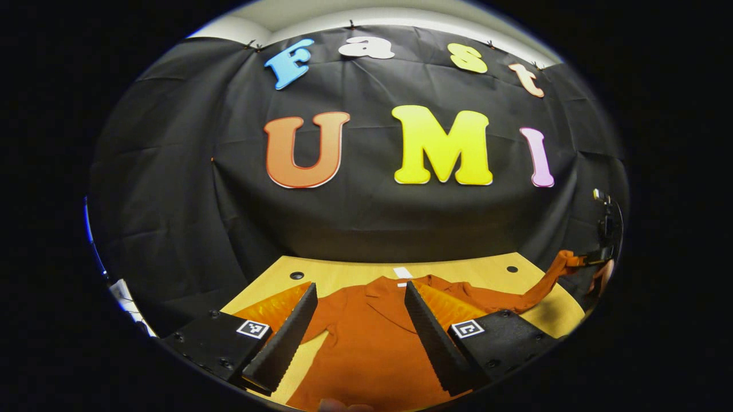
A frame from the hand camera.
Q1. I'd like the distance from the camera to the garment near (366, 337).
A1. About 0.30 meters.

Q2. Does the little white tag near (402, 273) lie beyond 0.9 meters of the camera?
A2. No.

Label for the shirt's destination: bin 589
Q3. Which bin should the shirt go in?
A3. Bin 589

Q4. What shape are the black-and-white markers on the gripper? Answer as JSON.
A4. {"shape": "square"}

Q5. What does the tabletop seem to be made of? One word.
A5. Wood

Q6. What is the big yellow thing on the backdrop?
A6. It is a letter M.

